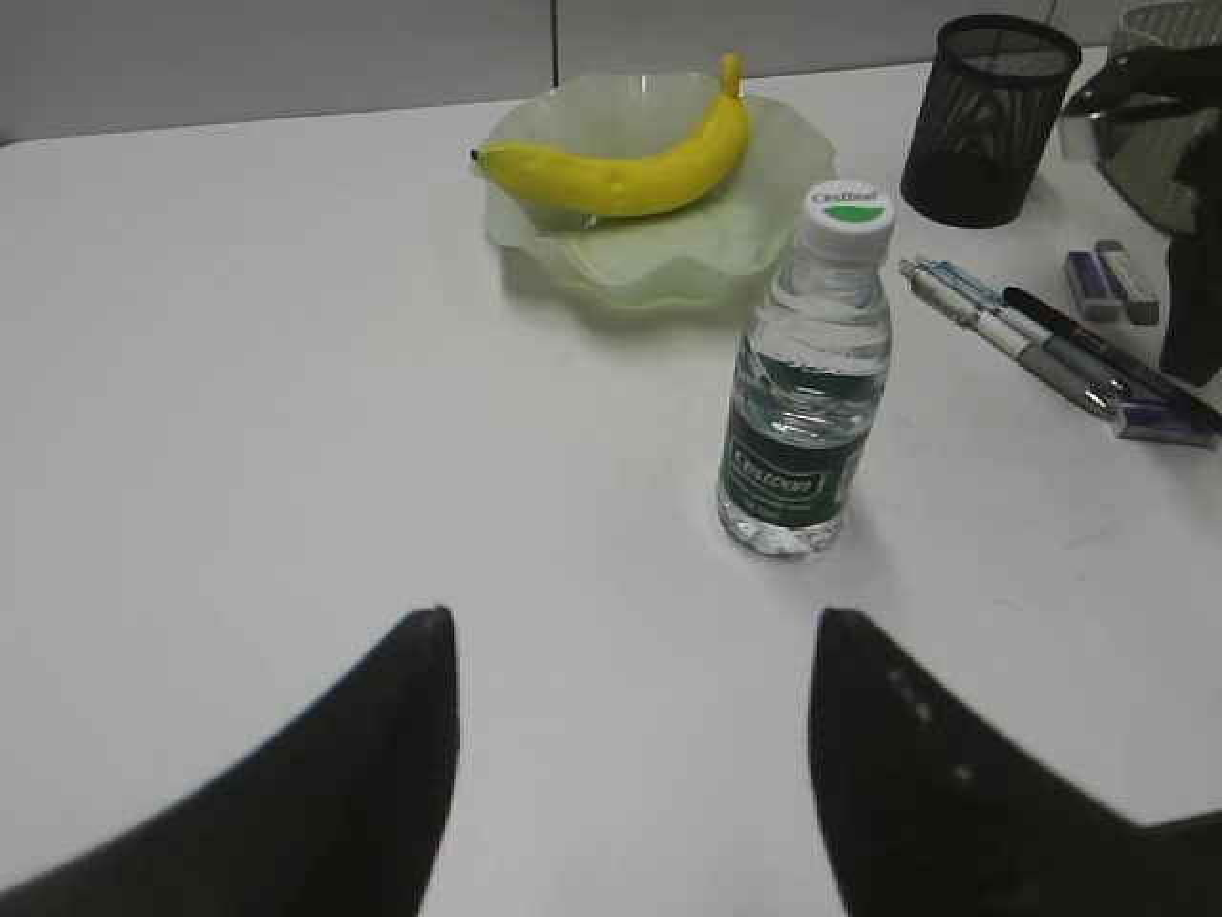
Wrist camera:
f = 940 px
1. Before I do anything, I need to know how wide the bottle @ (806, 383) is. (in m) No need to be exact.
The bottle @ (806, 383) measures 0.06 meters across.
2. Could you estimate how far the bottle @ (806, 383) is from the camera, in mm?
The distance between the lens and the bottle @ (806, 383) is 341 millimeters.
